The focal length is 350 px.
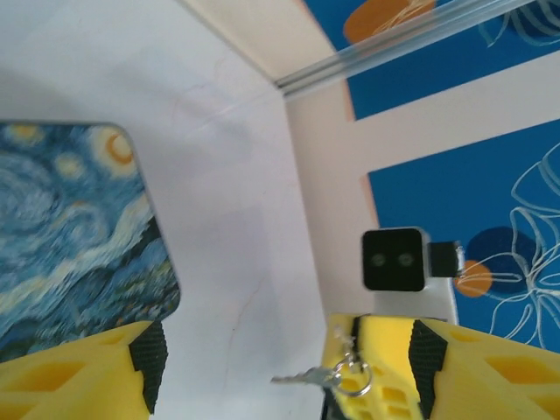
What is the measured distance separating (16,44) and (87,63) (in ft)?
0.191

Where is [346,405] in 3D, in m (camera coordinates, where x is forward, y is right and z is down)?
(0.160, 0.031, 0.092)

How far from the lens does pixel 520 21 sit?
590 mm

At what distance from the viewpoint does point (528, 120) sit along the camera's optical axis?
570mm

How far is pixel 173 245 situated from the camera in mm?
346

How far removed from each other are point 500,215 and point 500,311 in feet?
0.518

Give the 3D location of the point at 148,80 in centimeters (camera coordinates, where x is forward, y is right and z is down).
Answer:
(37.1, -14.3, -14.0)

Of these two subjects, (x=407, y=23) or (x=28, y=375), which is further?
(x=407, y=23)

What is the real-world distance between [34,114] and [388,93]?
0.609m

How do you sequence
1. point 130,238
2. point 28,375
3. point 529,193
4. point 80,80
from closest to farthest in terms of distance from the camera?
point 28,375, point 130,238, point 80,80, point 529,193

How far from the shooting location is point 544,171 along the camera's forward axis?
21.77 inches

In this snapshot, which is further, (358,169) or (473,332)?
(358,169)

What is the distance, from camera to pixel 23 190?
0.162 m

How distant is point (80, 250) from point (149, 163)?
178mm

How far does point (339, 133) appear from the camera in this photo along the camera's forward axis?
0.721 metres

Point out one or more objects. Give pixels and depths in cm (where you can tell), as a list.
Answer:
- box lid (71, 237): 17.7 cm
- key (306, 379)
- small ring (356, 381)

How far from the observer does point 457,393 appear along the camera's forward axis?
70mm

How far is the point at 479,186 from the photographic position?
594 millimetres
